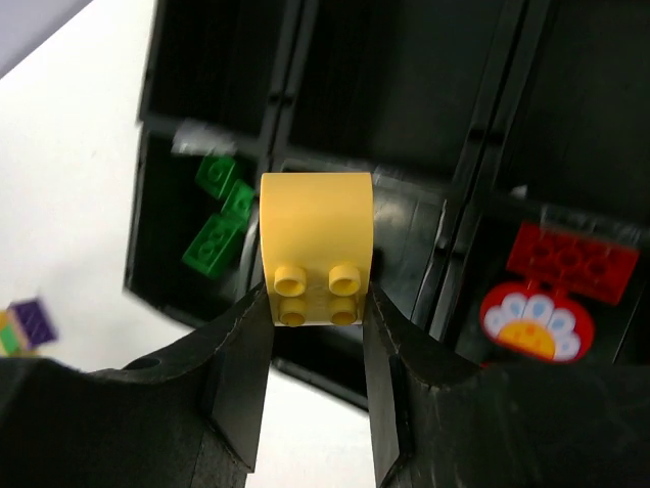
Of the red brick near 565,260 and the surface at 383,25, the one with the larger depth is the surface at 383,25.
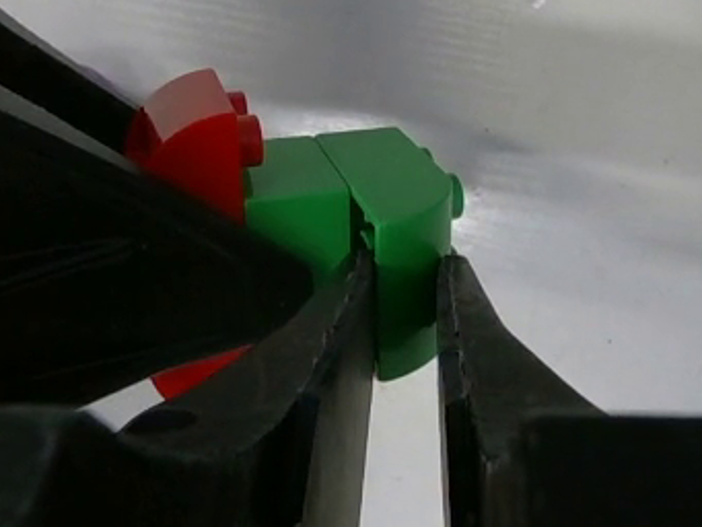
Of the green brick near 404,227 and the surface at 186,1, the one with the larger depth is the surface at 186,1.
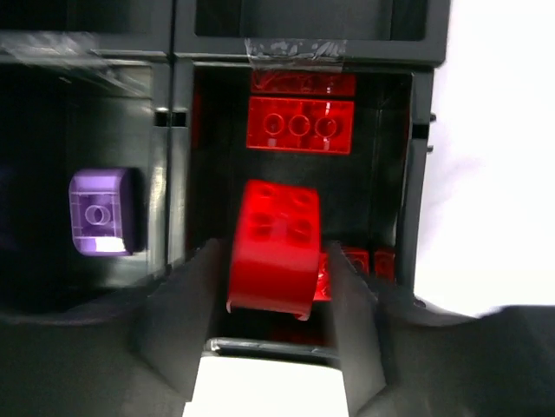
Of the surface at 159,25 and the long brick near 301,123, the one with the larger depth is the long brick near 301,123.
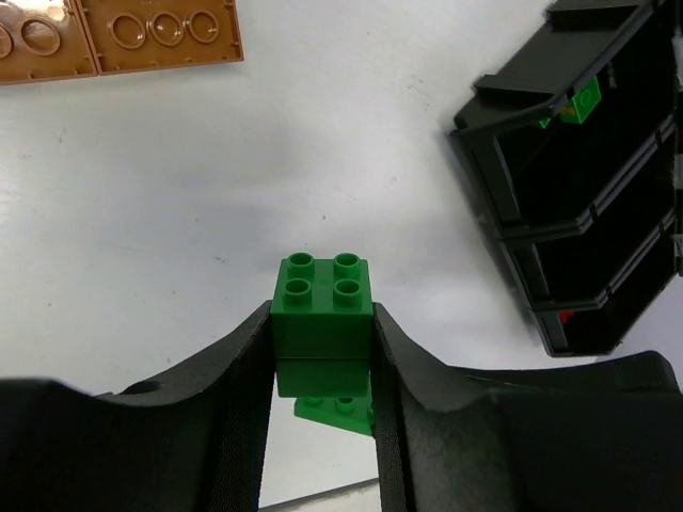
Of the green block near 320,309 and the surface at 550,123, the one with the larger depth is the surface at 550,123.
